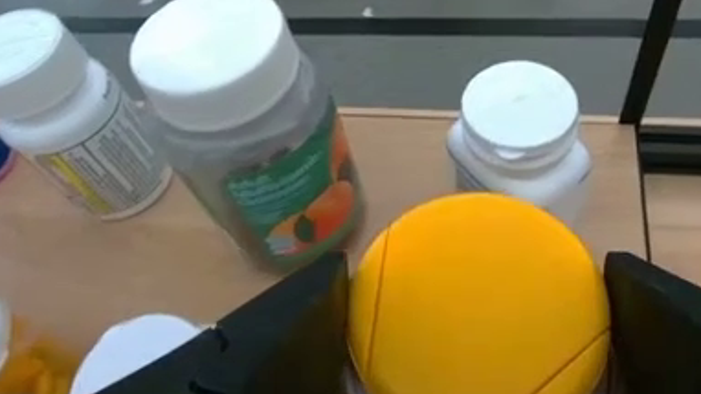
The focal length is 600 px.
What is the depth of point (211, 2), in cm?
19.7
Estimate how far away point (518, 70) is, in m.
0.209
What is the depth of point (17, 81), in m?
0.223
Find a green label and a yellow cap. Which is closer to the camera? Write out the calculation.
Green label: at (285, 187), depth ~ 21.1 cm
Yellow cap: at (476, 317), depth ~ 9.4 cm
Depths: 9.4 < 21.1
Answer: yellow cap
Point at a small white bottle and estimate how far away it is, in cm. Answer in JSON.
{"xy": [522, 131], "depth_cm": 19.4}
